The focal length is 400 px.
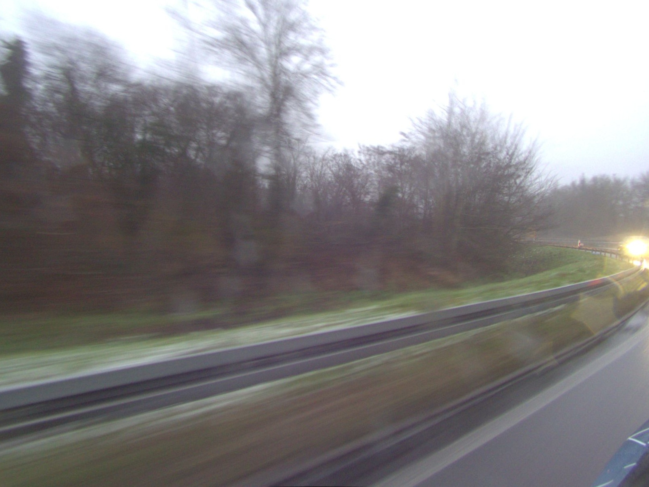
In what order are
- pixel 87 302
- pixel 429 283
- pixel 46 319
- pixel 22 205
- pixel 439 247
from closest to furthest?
pixel 46 319 < pixel 87 302 < pixel 22 205 < pixel 429 283 < pixel 439 247

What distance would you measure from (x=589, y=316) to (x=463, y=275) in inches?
485

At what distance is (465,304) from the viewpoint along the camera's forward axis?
24.3 ft

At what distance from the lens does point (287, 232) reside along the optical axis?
1338 centimetres

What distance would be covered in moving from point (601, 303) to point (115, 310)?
35.1ft

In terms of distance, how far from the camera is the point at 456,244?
2266 centimetres

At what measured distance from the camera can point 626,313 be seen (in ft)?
27.0

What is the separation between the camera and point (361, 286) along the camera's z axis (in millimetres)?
14202

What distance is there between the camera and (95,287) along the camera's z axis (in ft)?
29.8

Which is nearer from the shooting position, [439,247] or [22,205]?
[22,205]

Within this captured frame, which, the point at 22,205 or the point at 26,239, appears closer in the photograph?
the point at 26,239

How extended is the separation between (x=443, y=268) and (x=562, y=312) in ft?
35.4

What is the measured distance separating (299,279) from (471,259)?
45.4 ft

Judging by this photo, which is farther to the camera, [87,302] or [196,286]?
[196,286]

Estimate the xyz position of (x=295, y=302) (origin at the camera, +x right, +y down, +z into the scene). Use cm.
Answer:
(-84, 168, 1190)

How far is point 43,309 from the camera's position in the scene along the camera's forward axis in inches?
327

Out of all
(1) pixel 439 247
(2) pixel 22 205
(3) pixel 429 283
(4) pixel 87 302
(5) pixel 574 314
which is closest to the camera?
(5) pixel 574 314

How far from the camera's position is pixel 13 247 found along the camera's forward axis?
848cm

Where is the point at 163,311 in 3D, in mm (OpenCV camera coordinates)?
(-3845, 1575, 9595)

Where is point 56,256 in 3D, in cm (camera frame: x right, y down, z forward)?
(-610, 28, 907)

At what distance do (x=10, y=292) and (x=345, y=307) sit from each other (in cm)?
831

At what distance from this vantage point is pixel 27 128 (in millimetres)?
10580

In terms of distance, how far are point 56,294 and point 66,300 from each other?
0.81ft
